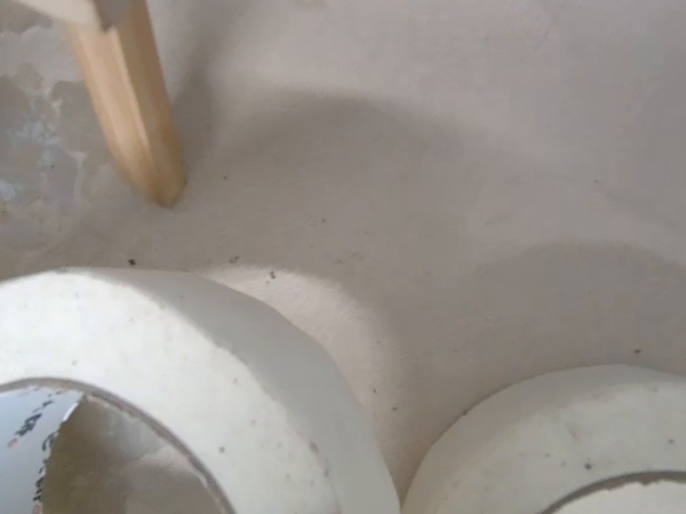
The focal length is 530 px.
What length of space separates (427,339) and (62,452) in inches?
4.55

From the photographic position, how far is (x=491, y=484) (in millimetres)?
115

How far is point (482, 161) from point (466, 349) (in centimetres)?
5.0

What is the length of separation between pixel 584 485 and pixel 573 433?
0.035ft

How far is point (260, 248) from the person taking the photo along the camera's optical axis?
159 mm

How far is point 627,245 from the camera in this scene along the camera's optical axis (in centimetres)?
15.2

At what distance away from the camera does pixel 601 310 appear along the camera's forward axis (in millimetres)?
151

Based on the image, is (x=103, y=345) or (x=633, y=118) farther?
(x=633, y=118)

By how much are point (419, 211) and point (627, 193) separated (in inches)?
2.26

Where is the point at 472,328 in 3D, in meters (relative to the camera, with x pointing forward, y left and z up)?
(0.152, -0.037, -0.020)

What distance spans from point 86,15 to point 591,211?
0.433 ft

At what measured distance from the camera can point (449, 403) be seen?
5.93 inches

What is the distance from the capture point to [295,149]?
0.161 meters

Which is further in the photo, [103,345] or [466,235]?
[466,235]

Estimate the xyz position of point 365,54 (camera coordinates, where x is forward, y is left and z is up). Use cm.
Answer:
(16.3, -0.6, 5.5)

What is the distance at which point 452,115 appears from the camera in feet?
0.522

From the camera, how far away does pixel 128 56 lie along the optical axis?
12.0 centimetres

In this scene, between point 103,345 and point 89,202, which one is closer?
point 103,345

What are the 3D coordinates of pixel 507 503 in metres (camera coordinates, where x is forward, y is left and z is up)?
(0.114, -0.036, -0.051)

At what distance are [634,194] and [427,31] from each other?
7.3 centimetres

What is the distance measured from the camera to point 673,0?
158mm
